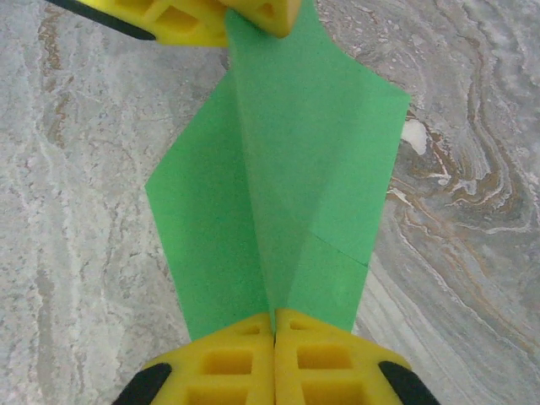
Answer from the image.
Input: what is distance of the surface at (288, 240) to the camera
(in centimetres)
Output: 12.3 cm
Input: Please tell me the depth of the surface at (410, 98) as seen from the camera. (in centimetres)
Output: 17.1 cm
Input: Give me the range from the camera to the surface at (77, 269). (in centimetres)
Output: 12.2 cm
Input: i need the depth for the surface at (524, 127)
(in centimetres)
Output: 16.4 cm
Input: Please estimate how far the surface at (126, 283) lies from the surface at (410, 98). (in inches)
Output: 6.3 in
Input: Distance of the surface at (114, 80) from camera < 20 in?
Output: yes
